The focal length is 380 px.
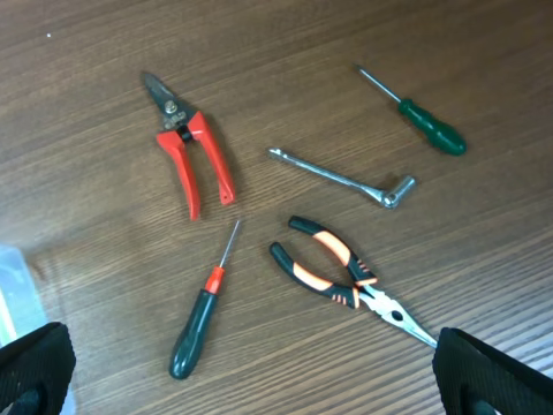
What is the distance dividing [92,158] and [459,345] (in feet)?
1.201

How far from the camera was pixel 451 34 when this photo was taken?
0.398 m

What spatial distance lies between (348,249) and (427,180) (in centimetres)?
10.6

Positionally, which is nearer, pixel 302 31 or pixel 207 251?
pixel 207 251

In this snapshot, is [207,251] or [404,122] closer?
[207,251]

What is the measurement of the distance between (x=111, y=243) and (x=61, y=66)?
0.682 feet

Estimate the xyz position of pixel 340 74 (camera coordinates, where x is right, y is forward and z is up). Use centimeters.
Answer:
(6.5, 38.6, 13.6)

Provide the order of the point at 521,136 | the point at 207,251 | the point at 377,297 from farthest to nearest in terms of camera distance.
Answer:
1. the point at 521,136
2. the point at 207,251
3. the point at 377,297

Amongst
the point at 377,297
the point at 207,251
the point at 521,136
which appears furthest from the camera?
the point at 521,136

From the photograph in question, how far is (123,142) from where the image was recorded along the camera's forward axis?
14.48 inches

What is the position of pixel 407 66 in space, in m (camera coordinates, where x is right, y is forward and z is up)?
(0.133, 0.389, 0.144)

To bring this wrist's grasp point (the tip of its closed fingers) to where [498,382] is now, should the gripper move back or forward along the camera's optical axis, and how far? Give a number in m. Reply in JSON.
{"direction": "back", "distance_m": 0.021}

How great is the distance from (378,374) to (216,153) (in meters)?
0.240

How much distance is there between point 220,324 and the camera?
328 millimetres

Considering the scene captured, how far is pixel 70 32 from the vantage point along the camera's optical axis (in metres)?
0.398

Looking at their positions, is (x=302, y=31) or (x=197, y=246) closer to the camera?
(x=197, y=246)

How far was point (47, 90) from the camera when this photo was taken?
38.1 centimetres

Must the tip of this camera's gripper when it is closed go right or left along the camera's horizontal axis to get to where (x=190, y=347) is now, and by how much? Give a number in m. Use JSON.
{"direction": "left", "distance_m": 0.065}

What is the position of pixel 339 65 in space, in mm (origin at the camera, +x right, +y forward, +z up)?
(64, 389, 147)

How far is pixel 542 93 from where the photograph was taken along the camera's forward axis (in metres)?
0.381

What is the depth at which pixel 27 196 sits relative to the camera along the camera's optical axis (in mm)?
354

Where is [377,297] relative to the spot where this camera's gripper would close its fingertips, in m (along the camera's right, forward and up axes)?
(0.091, 0.227, -0.042)

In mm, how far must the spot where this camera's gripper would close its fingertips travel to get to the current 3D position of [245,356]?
247

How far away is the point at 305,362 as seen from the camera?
1.056 feet

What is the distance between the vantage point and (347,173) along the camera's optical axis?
362 millimetres

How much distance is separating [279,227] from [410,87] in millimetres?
195
